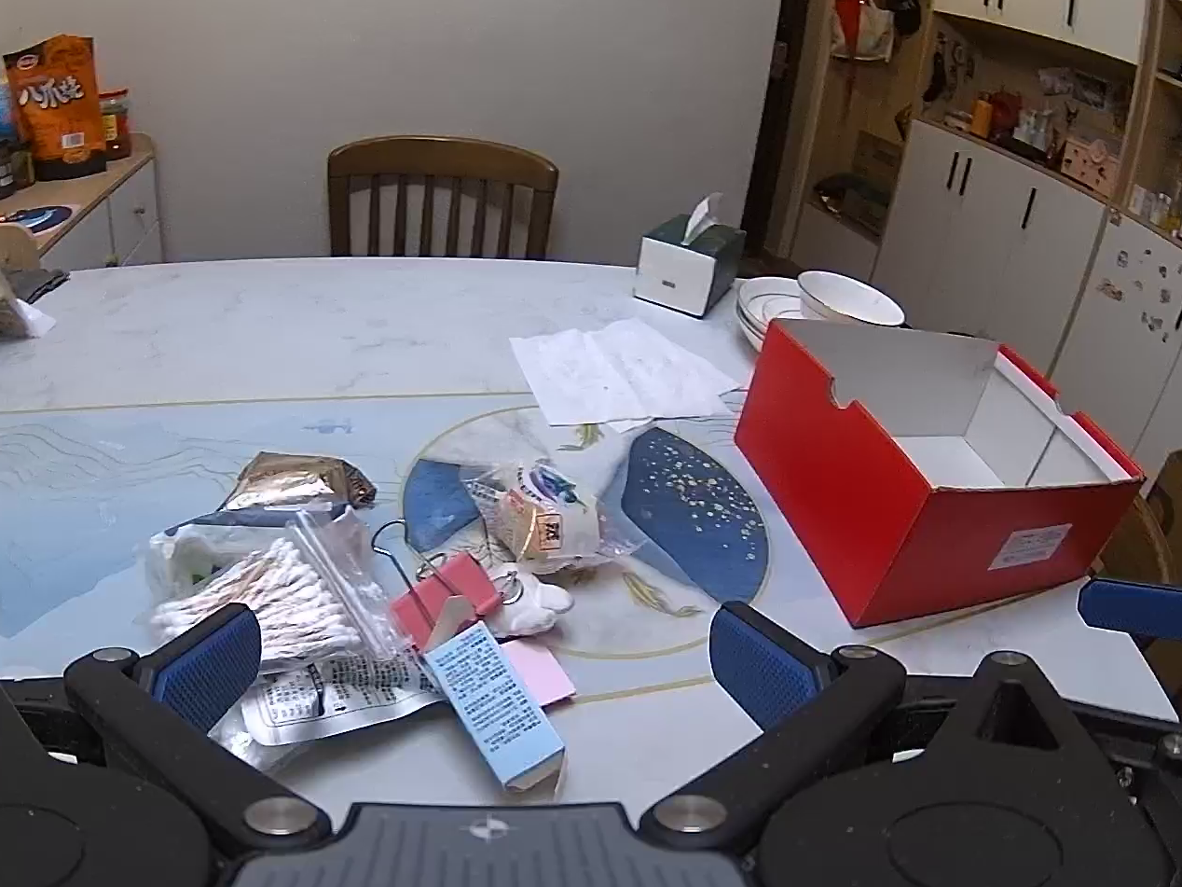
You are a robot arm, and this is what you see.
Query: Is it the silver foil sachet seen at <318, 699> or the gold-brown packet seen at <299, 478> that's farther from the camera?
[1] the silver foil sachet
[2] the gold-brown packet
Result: [2]
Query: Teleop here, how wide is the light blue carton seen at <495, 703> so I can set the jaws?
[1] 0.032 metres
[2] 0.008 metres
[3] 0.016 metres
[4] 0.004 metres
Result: [1]
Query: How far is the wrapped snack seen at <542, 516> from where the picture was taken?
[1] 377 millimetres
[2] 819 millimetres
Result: [1]
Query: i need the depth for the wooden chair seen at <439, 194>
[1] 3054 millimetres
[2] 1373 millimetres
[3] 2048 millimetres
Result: [2]
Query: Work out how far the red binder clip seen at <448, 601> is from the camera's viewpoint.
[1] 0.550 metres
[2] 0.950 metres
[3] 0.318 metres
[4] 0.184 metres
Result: [3]
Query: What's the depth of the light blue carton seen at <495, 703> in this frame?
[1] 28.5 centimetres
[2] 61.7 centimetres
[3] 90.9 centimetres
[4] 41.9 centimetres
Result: [1]
